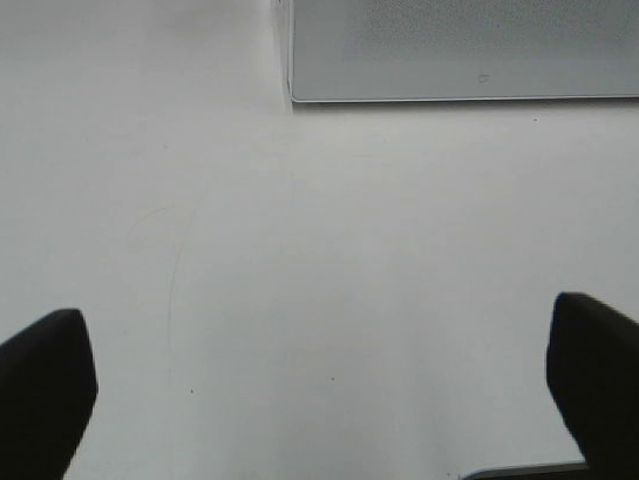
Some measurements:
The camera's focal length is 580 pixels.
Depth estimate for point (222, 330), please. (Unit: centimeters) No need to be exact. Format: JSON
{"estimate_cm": 39}

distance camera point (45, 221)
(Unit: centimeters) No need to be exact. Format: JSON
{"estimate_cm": 44}

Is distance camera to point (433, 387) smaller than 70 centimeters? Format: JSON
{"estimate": true}

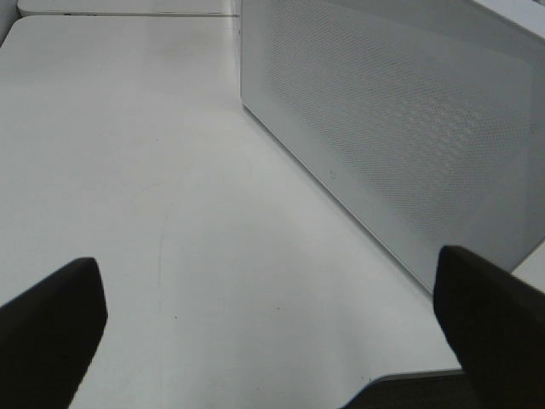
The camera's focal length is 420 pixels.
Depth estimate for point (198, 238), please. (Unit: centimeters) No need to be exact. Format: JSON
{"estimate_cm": 41}

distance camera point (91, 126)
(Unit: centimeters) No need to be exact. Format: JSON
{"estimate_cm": 51}

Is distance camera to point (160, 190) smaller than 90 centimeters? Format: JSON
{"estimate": true}

